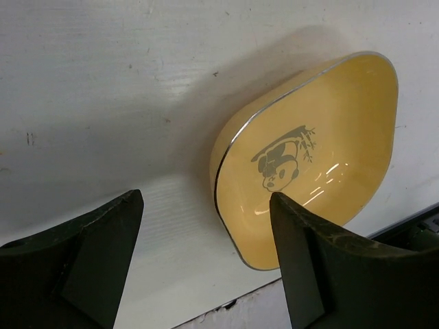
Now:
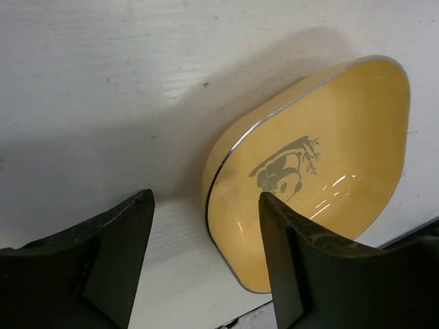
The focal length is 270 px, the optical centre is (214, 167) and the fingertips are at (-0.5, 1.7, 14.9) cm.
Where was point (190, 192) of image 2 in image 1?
[198, 174]
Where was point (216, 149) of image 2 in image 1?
[223, 134]
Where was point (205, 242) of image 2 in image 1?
[209, 222]
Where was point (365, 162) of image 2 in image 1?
[357, 152]
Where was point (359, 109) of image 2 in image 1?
[351, 101]
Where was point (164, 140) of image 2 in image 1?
[176, 123]
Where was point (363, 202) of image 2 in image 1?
[354, 189]
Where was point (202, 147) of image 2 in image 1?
[210, 131]
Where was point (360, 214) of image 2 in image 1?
[351, 200]
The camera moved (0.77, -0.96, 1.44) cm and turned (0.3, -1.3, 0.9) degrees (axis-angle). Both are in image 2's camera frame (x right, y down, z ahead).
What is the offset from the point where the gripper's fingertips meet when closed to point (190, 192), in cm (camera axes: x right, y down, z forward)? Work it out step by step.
Match in image 1: (198, 174)
Lens distortion: small
With the camera's turn undone = (198, 174) rotated by (-0.3, 1.3, -0.9) degrees = (204, 176)
Shift in y = 176 - 192 = -16 px
Pixels from centre = 176 - 167 = 9 px
Depth = (focal length * move down - pixels from centre * move ahead) / shift = (270 * (-0.96) - 9 * 1.44) / (-16) = (-259.2 - 12.96) / (-16) = -272.16 / (-16) = 17.0 cm
Right of the camera = (x - centre x) * depth / focal length = (190 - 214) * 17.0 / 270 = -1.5 cm
Down from the camera = (y - centre y) * depth / focal length = (192 - 167) * 17.0 / 270 = 1.6 cm
From the fingertips = (right, down, depth) - fingertips = (-1.5, 1.6, 17.0) - (-0.5, 1.7, 14.9) = (-1.0, -0.1, 2.1) cm
Between the fingers? maybe
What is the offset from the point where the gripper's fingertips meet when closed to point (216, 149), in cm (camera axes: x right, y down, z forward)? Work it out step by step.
Match in image 1: (223, 134)
Lens distortion: small
With the camera's turn undone = (223, 134) rotated by (-0.3, 1.3, -0.9) degrees = (229, 135)
Shift in y = 135 - 149 = -14 px
Pixels from centre = 135 - 167 = -32 px
Depth = (focal length * move down - pixels from centre * move ahead) / shift = (270 * (-0.96) - (-32) * 1.44) / (-14) = (-259.2 - (-46.08)) / (-14) = -213.12 / (-14) = 15.2 cm
Right of the camera = (x - centre x) * depth / focal length = (216 - 214) * 15.2 / 270 = 0.1 cm
Down from the camera = (y - centre y) * depth / focal length = (149 - 167) * 15.2 / 270 = -1.0 cm
From the fingertips = (right, down, depth) - fingertips = (0.1, -1.0, 15.2) - (-0.5, 1.7, 14.9) = (0.6, -2.7, 0.3) cm
Between the fingers? no
